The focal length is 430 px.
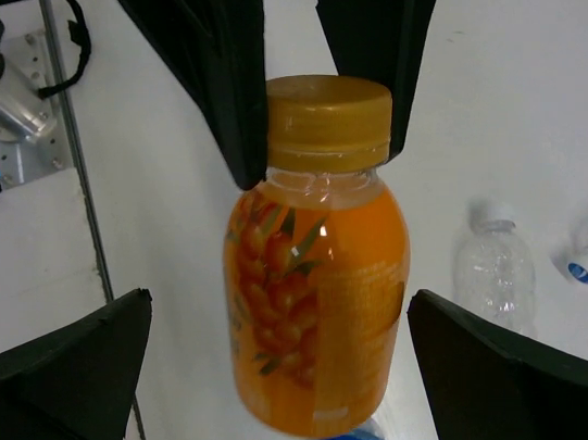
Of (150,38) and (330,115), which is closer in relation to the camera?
(330,115)

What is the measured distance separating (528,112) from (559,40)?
0.10 m

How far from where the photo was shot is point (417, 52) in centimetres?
12.5

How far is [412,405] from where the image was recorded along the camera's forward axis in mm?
416

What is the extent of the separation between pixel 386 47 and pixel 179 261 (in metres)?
0.38

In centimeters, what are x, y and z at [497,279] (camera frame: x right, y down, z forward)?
(21.2, 6.3, 44.6)

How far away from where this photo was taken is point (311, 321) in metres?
0.12

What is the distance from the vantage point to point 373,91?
118mm

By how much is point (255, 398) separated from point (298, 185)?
0.08 metres

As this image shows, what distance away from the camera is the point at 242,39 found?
9.9 centimetres

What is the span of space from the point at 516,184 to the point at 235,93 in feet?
1.48

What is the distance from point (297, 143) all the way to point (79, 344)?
0.07 meters

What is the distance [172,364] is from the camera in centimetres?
43.5

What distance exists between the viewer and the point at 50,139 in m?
0.51

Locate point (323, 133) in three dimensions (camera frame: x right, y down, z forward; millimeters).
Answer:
(7, -21, 106)

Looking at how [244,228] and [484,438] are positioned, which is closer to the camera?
[484,438]

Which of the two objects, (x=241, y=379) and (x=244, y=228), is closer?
(x=244, y=228)

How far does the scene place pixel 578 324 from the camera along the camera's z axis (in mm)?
430

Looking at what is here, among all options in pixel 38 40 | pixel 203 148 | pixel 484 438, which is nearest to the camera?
pixel 484 438

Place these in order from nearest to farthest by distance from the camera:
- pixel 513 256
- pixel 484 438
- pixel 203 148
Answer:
1. pixel 484 438
2. pixel 513 256
3. pixel 203 148

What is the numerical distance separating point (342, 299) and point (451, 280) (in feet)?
1.20

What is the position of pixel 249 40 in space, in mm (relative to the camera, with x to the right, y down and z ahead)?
(-10, -41, 99)

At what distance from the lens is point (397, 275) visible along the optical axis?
127 mm
